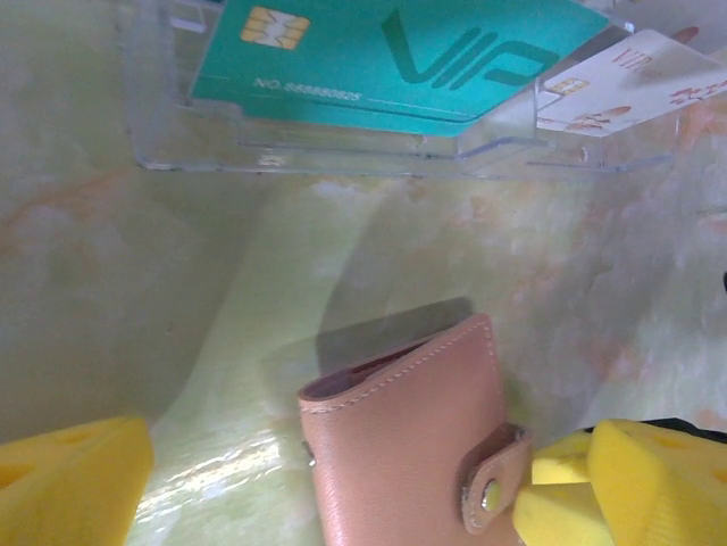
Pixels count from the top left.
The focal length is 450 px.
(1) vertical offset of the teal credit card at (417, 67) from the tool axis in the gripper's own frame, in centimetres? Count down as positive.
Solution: -6.4
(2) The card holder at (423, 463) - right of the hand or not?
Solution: Yes.
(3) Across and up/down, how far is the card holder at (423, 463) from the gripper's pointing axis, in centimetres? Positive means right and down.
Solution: 1.6, 3.6
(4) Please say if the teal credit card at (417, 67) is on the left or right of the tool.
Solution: right
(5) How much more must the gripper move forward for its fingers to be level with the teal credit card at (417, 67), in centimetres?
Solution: 4.5
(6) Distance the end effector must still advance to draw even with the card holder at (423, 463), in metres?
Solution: 0.015
